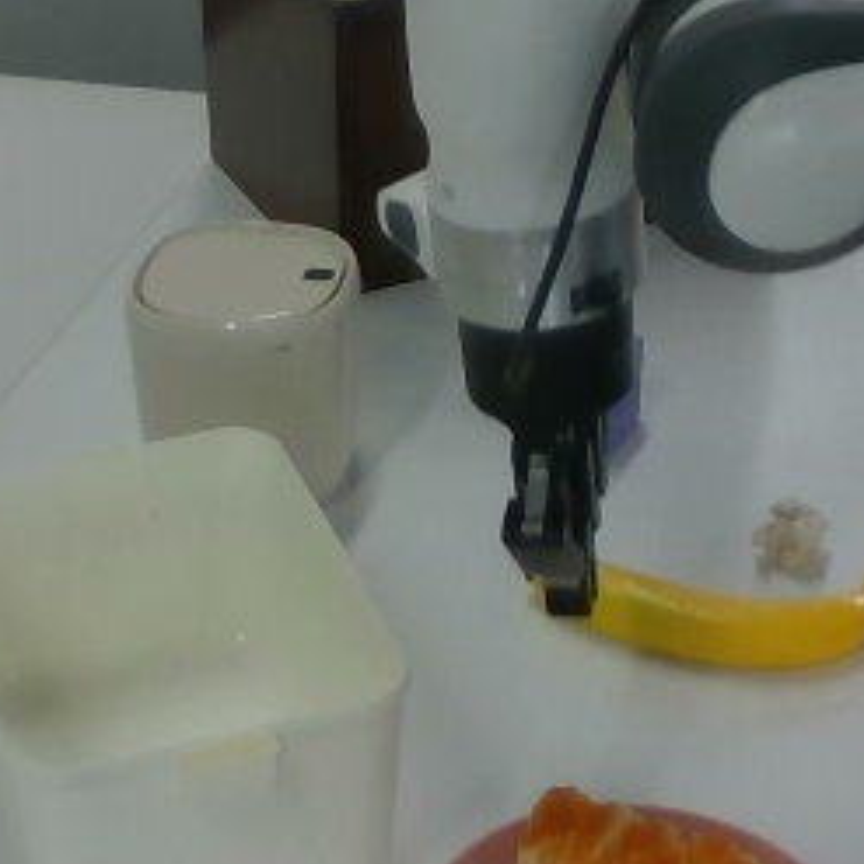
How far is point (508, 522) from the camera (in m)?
0.924
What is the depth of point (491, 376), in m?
0.908
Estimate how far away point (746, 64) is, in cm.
72.4
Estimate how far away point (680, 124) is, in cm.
74.0
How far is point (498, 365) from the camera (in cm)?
90.1
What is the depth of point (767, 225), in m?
0.743
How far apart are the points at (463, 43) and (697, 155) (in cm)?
11.3
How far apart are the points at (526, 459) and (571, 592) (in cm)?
9.1
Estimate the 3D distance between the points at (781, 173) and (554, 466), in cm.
21.6
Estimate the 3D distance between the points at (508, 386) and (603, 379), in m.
0.040
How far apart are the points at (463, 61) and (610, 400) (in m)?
0.174
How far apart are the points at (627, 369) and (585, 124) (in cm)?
12.9
